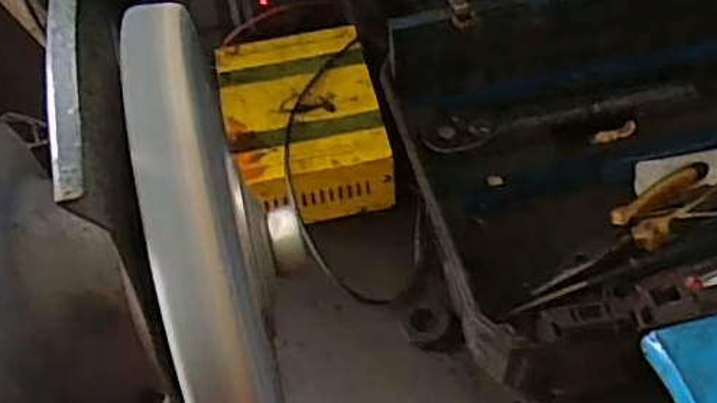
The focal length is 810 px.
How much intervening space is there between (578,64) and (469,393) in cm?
31.8

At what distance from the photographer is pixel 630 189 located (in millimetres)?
721

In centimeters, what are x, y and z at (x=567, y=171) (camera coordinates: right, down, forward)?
(18.6, -2.7, 72.4)

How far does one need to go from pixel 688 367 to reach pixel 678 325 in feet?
0.11

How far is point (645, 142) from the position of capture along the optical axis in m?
0.73

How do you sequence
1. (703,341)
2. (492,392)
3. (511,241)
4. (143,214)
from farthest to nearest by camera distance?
(511,241), (492,392), (703,341), (143,214)

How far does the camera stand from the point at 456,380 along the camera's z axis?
637 millimetres

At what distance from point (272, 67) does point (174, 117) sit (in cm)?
59.7

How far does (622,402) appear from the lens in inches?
23.17

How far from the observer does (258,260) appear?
0.21 metres

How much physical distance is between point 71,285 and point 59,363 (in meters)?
0.02

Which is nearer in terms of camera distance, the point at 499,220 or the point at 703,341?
the point at 703,341

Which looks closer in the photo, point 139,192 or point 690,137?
point 139,192

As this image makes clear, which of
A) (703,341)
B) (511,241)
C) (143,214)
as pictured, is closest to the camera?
(143,214)

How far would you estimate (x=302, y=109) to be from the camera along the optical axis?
2.352 feet

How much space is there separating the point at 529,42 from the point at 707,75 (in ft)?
0.54

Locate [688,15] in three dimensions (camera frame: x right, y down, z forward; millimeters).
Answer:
(300, -169, 739)

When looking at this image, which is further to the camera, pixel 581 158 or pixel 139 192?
pixel 581 158

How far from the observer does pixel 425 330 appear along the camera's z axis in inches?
26.00

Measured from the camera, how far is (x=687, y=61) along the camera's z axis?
0.74 metres

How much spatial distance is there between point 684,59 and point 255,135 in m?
0.40

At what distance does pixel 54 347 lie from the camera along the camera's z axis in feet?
0.65

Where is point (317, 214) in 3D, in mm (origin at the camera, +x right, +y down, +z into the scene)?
(-35, 11, 690)
